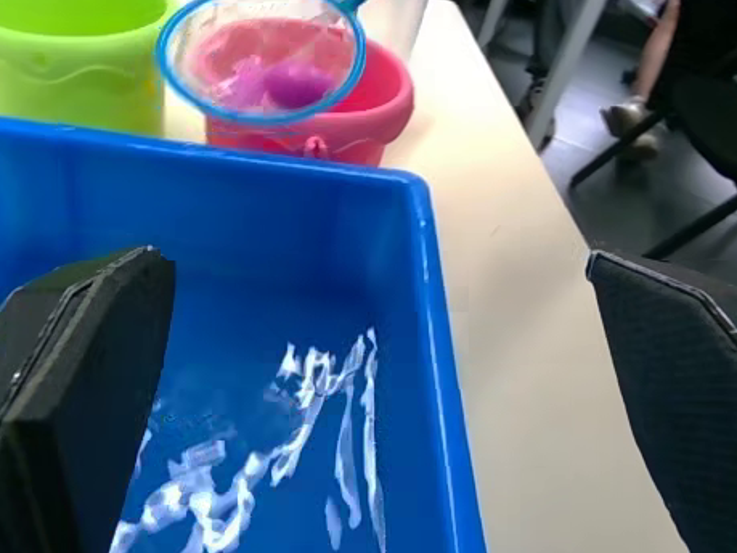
The distance from the camera to the spot at pixel (394, 213) is 10.3 inches.
Between the spot at pixel (119, 304) and the spot at pixel (421, 214), the distance is 7.1 inches.
The range from the camera to the spot at pixel (119, 304) is 2.8 inches.
Depth-wise, of the spot at pixel (341, 232) and the spot at pixel (633, 410), the nearer is the spot at pixel (633, 410).
Measured from the camera, the spot at pixel (113, 188) is 10.0 inches away.
